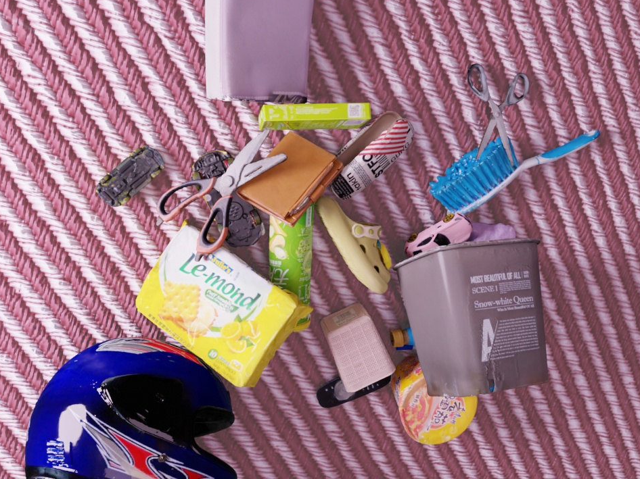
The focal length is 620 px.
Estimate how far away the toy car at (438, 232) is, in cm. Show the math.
Edges: (405, 244), (471, 225)
Actual span ~ 11.5 cm
Apparent span = sqrt((471 - 405)**2 + (244 - 225)**2) = 69 px
Distance from the camera = focal length * actual span / apparent span = 620 * 11.5 / 69 = 103.3 cm
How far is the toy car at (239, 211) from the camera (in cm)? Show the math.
Edges: (204, 153), (253, 244)
Actual span ~ 15.7 cm
Apparent span = sqrt((253 - 204)**2 + (244 - 153)**2) = 103 px
Distance from the camera = focal length * actual span / apparent span = 620 * 15.7 / 103 = 94.5 cm
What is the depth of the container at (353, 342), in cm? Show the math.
Edges: (339, 310), (372, 383)
Actual span ~ 13.5 cm
Apparent span = sqrt((372 - 339)**2 + (383 - 310)**2) = 80 px
Distance from the camera = focal length * actual span / apparent span = 620 * 13.5 / 80 = 104.6 cm
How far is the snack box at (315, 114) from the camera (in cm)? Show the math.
Edges: (258, 117), (371, 115)
Actual span ~ 16.8 cm
Apparent span = sqrt((371 - 258)**2 + (117 - 115)**2) = 113 px
Distance from the camera = focal length * actual span / apparent span = 620 * 16.8 / 113 = 92.2 cm
